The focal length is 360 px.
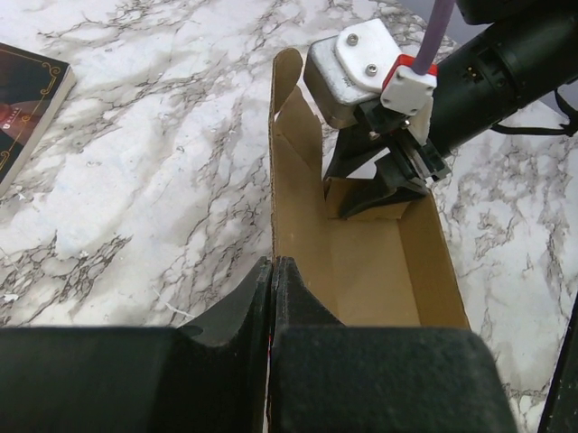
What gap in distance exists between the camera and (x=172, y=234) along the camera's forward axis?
12.18 inches

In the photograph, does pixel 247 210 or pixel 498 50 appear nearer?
pixel 498 50

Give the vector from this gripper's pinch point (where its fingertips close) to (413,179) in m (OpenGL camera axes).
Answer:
(0.083, 0.045, -0.071)

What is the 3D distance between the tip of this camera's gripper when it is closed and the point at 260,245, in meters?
0.177

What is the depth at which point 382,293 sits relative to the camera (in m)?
0.324

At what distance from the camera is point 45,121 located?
0.324 metres

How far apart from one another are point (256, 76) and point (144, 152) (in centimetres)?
16.5

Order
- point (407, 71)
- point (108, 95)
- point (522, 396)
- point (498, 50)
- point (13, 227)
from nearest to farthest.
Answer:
point (407, 71) < point (498, 50) < point (13, 227) < point (522, 396) < point (108, 95)

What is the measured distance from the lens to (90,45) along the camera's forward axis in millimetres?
383

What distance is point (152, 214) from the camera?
314mm

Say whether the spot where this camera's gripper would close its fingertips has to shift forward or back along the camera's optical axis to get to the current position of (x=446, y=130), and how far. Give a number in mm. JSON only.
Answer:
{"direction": "forward", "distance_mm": 81}

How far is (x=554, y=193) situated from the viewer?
44.9 centimetres

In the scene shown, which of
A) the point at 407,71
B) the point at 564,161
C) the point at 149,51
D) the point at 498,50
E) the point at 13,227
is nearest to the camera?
the point at 407,71

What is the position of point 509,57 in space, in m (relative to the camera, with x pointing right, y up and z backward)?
(0.126, 0.095, -0.202)

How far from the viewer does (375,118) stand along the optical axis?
0.587 feet

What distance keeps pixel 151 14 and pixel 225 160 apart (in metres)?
0.227

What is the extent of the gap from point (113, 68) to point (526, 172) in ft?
1.677

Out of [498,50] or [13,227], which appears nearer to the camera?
[498,50]

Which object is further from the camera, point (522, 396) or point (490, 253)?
point (490, 253)

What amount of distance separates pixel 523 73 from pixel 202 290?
0.269m

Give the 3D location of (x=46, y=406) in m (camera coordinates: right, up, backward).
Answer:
(-0.021, -0.015, -0.029)

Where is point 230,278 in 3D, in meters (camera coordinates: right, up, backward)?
(-0.053, -0.049, -0.304)

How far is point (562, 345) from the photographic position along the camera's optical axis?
1.153 feet

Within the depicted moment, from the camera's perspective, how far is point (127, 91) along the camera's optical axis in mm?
367

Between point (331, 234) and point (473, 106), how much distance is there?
0.165 meters

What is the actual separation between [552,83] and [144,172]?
319mm

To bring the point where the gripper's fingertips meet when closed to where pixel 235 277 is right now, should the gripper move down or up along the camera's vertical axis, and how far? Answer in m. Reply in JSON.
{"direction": "down", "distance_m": 0.030}
